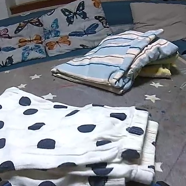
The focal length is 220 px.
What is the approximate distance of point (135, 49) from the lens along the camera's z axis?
413 mm

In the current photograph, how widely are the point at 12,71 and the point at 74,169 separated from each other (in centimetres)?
46.5

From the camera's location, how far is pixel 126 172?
0.622ft

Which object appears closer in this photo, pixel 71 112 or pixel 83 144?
pixel 83 144

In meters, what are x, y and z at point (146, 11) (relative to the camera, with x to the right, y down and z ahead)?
(0.492, -0.768, 1.870)

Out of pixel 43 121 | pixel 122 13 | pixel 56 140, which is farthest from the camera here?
pixel 122 13

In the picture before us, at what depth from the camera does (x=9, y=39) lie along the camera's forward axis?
5.780 feet

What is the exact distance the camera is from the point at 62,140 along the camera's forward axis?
8.65 inches

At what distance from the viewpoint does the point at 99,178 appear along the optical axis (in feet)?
0.632

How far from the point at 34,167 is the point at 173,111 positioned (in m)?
0.235

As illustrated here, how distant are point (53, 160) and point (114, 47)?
12.46 inches

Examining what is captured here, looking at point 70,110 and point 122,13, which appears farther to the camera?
point 122,13

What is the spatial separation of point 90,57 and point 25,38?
1468 mm

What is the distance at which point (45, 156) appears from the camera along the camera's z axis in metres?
0.200

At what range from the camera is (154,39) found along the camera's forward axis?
44.8 cm

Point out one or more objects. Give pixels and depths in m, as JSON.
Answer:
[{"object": "folded striped cloth", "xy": [111, 60], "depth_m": 0.421}]

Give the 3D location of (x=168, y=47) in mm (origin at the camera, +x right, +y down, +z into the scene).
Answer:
(154, -98, 424)

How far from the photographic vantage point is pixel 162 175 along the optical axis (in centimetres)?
22.2
